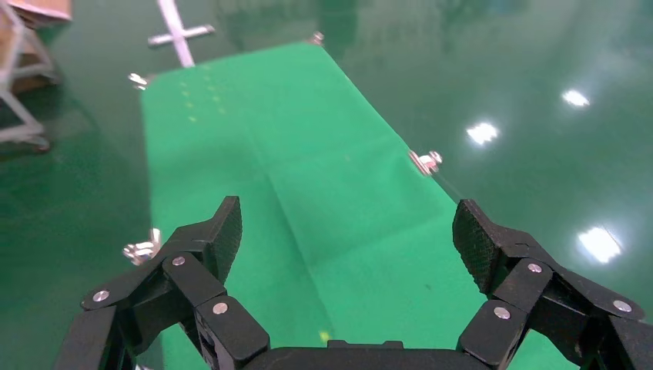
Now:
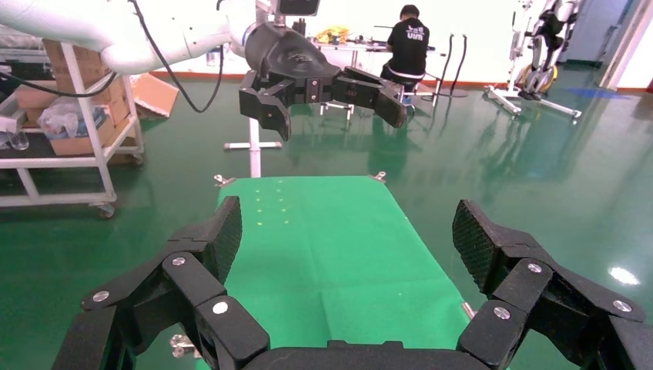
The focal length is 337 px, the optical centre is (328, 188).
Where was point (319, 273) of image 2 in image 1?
[263, 156]
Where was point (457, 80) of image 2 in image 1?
out of view
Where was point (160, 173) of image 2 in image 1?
[86, 90]
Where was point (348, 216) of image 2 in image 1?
[287, 91]
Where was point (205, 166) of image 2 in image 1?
[130, 69]
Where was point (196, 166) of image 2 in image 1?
[124, 72]
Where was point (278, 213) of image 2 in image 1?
[210, 103]
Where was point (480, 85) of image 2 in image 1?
out of view
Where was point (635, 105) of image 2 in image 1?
out of view
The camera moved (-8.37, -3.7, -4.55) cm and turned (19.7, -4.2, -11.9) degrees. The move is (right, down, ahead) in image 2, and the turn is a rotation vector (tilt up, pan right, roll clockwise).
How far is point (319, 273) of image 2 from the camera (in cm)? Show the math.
Same point in image 1: (263, 156)
Lens distortion: small
Without the rotation = (263, 156) rotated by (-19.7, 4.2, 11.9) degrees = (283, 262)
Disparity in x = 283 - 319 = -36 px
Pixels from centre = 283 - 328 = -45 px
Depth = (focal length * move right - pixels from centre * move ahead) / disparity = (337 * (-8.37) - (-45) * (-4.55)) / (-36) = (-2820.69 - 204.75) / (-36) = -3025.44 / (-36) = 84.0 cm
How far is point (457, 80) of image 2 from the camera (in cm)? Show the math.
Same point in image 1: out of view, so can't triangulate
Estimated depth ≈ 460.3 cm
